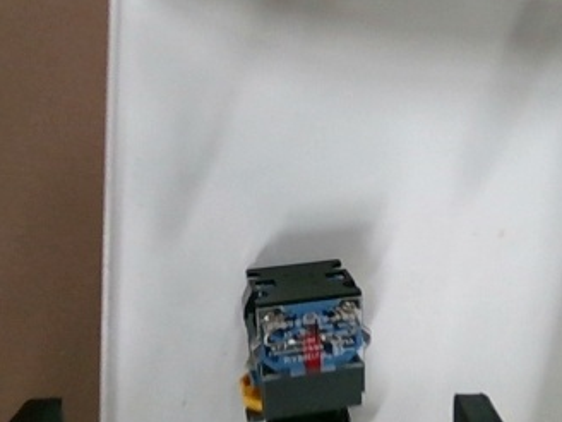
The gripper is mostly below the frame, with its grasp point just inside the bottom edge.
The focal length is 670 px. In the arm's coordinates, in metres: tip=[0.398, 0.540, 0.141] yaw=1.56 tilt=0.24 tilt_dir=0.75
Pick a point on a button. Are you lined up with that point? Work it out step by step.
Button: pixel (309, 393)
Going straight down, the gripper lands at: (246, 338)
Gap right in the picture ≈ 0.017 m
Gap up in the picture ≈ -0.014 m
Picture right, in the arm's axes = (cos(yaw), sin(yaw)) = (cos(1.56), sin(1.56)) = (0.011, 1.000)
Picture up, in the arm's axes = (-sin(yaw), cos(yaw)) = (-1.000, 0.011)
Move = gap right · picture right + gap up · picture up = 0.017 · (0.011, 1.000) + (-0.014) · (-1.000, 0.011) = (0.014, 0.017) m
Goal = tip + move = (0.398, 0.540) + (0.014, 0.017) = (0.412, 0.557) m
Length of the move = √(0.014² + 0.017²) = 0.022 m
Lined up (within 0.02 m)? 0.022 ≥ 0.02, so no
